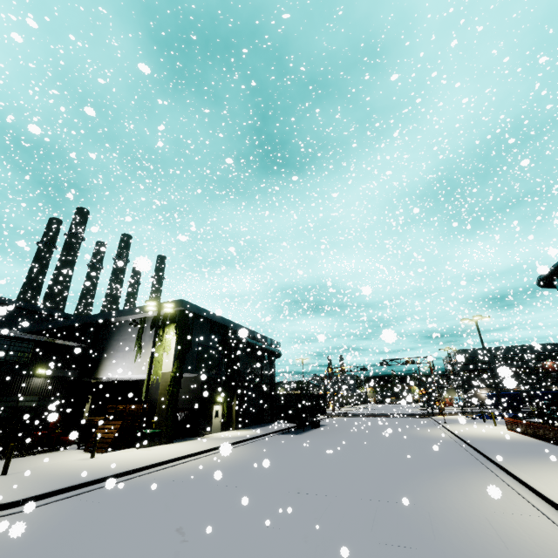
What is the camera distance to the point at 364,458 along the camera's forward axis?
50.3 feet

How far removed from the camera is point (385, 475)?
1182 cm

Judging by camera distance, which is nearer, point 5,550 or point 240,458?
point 5,550

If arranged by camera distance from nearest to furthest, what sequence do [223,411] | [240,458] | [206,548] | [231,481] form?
1. [206,548]
2. [231,481]
3. [240,458]
4. [223,411]

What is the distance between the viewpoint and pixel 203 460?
1555 centimetres

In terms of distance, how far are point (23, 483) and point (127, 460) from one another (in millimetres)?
4575

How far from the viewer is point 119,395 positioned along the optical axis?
93.1 ft

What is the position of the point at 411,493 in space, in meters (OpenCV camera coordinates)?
(4.51, 7.34, 9.52)

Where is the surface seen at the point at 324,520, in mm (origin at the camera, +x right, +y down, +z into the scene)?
(1246, 6565, 7598)

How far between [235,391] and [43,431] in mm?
15819

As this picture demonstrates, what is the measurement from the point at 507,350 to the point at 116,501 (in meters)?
95.0

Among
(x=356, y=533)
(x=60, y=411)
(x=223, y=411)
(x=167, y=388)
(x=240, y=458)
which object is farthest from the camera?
(x=223, y=411)

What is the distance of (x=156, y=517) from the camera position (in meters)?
8.01

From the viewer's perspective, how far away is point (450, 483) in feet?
34.7

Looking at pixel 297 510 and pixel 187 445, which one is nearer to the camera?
pixel 297 510

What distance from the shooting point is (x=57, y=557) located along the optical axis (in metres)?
6.01

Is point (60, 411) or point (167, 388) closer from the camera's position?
point (167, 388)

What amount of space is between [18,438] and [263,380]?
24.6m

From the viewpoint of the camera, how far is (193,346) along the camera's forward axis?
2520 centimetres

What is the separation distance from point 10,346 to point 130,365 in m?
8.16

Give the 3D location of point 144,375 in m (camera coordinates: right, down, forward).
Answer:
(-11.67, 8.35, 24.17)

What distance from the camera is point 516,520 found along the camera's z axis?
7297 mm

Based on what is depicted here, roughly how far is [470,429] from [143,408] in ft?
90.1
